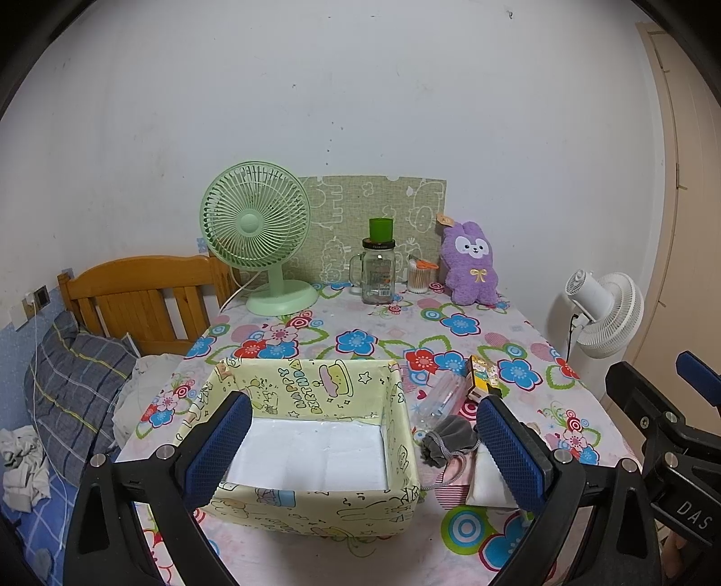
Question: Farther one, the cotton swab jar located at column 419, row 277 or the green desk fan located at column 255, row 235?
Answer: The cotton swab jar is the more distant one.

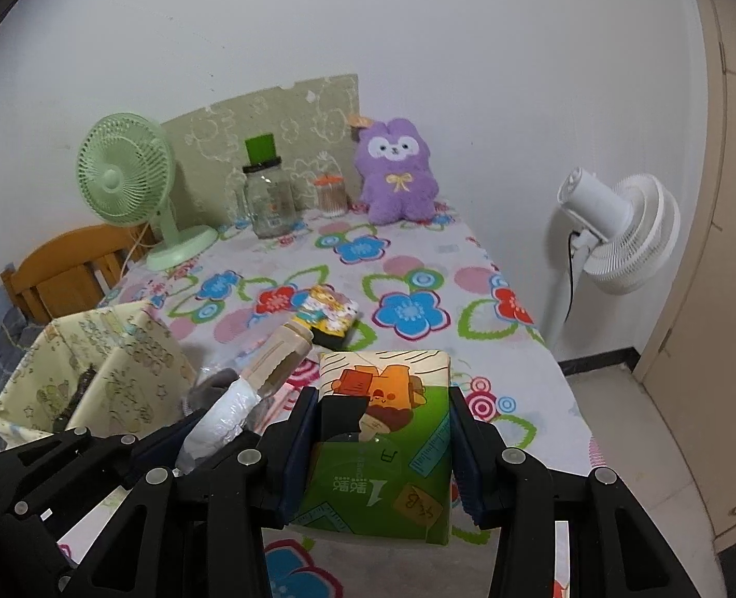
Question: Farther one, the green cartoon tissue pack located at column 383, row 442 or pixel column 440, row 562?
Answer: Pixel column 440, row 562 is the more distant one.

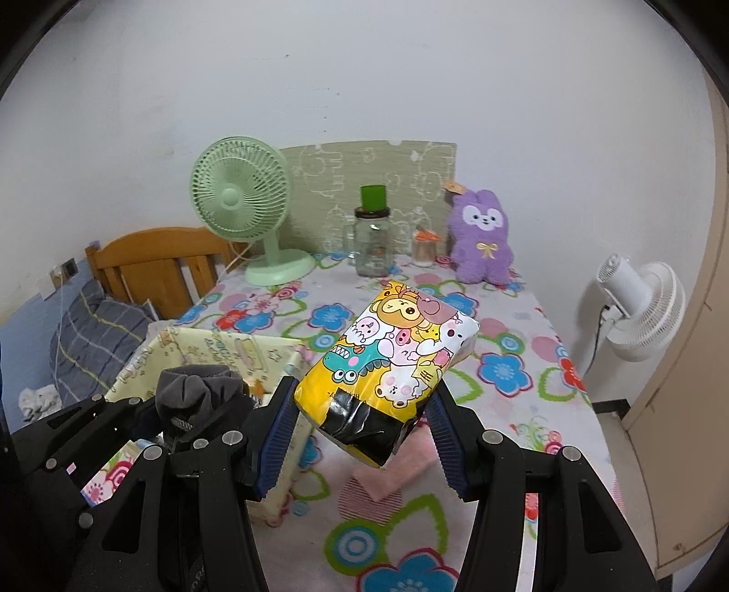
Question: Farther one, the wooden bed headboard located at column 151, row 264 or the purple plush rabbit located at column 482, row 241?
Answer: The wooden bed headboard is the more distant one.

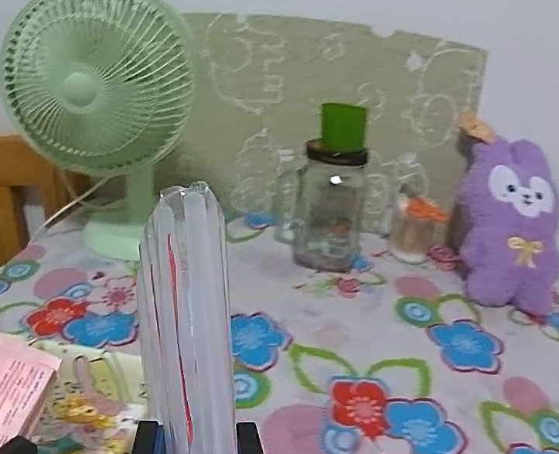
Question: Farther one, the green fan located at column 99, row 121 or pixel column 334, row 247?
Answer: Pixel column 334, row 247 is the more distant one.

